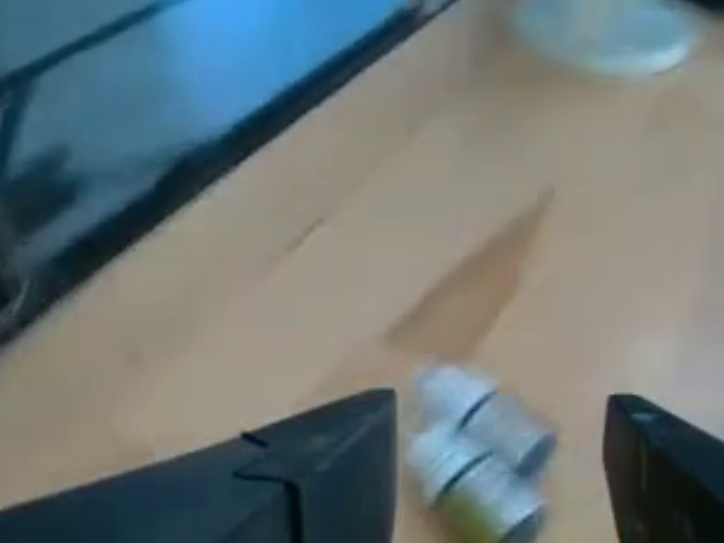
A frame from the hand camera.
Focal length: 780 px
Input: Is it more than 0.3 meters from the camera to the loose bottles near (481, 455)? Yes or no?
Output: no
